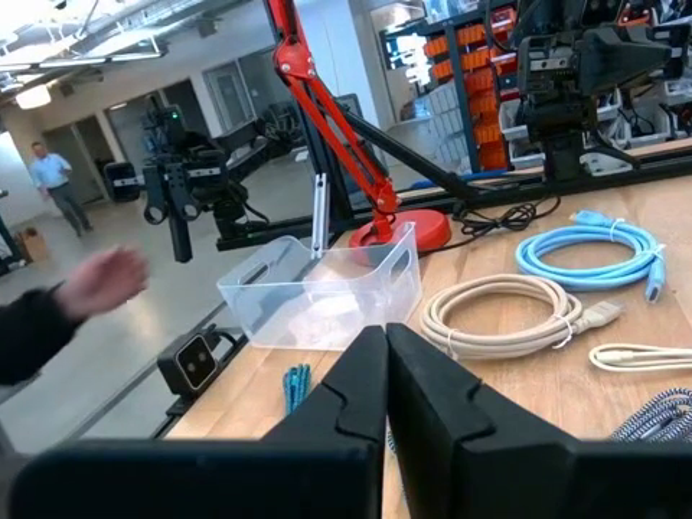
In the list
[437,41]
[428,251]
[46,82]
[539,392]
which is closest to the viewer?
[539,392]

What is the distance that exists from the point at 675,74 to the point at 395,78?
4.644 m

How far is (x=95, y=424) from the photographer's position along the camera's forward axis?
7.011ft

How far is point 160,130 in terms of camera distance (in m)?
0.672

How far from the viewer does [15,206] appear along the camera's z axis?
4.993 metres

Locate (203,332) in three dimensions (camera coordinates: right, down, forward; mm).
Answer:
(-150, 77, 486)

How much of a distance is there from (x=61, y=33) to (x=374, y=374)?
6073mm

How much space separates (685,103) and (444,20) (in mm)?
1240

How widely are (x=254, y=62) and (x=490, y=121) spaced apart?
11.195 ft

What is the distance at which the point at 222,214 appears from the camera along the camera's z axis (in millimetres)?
896

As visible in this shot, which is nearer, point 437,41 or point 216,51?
point 437,41

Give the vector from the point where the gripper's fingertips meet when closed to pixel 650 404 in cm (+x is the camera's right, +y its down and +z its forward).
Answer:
(17.8, 7.0, 17.6)

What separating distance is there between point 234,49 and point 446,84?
325.8 centimetres

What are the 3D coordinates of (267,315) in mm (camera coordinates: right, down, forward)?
(-83, 59, 489)

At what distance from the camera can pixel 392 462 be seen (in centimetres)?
31.5

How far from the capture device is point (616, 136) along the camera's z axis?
2031 mm

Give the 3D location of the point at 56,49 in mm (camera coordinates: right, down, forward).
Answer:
(-3065, -2221, 4834)

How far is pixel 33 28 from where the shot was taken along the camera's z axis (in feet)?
15.472

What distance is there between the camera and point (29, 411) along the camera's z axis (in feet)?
7.978

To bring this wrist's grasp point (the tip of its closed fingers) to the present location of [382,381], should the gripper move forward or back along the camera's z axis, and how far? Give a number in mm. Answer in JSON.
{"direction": "back", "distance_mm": 34}

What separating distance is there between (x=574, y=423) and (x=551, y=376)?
0.048 meters

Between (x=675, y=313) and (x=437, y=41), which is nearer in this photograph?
(x=675, y=313)

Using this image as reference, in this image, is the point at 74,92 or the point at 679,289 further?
the point at 74,92

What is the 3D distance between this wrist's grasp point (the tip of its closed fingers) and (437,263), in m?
0.492

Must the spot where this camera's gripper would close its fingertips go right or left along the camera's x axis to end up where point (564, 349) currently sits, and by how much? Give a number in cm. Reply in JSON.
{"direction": "right", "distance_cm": 16.4}

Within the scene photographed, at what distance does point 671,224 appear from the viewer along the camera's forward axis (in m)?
0.512

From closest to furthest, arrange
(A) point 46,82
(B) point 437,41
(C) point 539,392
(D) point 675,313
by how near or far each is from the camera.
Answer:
(C) point 539,392
(D) point 675,313
(B) point 437,41
(A) point 46,82
